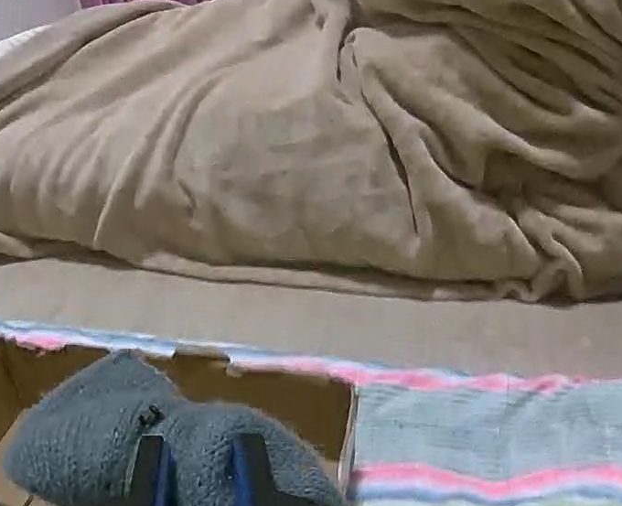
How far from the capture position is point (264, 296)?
530 millimetres

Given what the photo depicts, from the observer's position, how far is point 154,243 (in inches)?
22.15

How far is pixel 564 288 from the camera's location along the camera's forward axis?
0.501 metres

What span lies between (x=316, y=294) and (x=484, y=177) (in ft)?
0.621

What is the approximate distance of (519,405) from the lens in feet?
1.190

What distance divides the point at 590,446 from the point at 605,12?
13.03 inches

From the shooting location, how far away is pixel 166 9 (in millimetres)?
777

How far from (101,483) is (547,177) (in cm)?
46.4

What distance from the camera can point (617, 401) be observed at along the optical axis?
1.153 ft

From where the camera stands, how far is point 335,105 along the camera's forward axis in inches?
20.15

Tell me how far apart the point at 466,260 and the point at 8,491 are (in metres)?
0.414

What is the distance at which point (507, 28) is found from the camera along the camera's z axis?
0.443 meters

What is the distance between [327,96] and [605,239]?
0.288 m

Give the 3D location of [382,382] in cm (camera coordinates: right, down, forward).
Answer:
(5.1, 8.7, 38.1)

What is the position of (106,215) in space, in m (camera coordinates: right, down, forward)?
(-0.208, -0.041, 0.551)

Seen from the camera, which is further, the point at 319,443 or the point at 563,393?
the point at 563,393

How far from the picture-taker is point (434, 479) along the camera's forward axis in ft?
1.034

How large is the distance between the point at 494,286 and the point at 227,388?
29.9 cm

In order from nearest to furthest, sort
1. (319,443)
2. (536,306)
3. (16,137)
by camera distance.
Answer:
(319,443)
(536,306)
(16,137)

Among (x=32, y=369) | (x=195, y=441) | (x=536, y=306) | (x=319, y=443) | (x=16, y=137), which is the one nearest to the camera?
(x=195, y=441)

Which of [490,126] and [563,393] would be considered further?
[490,126]

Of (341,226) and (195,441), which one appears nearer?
(195,441)

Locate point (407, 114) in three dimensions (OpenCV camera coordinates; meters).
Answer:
(0.089, -0.124, 0.493)
